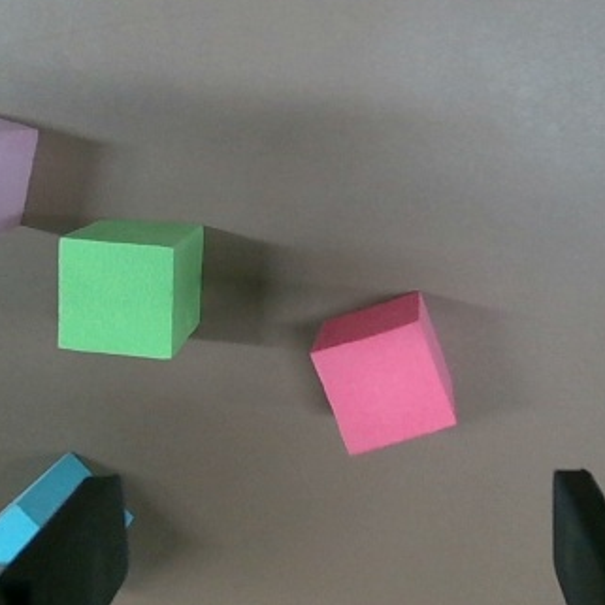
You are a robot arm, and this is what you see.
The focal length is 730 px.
> Determine if the green block near (127, 270) sits right or left of the cube near (14, 528) in the picture.
right
> Look at the cube near (14, 528): is the pink block near (377, 355) to its left or its right in the photo?
right
> In this photo, which way must the green block near (127, 270) travel vertically to reach the cube near (14, 528): up or down?
down
> Judging by the image, which way, down or up, should the pink block near (377, 355) go to reach the cube near (14, 528)?
down
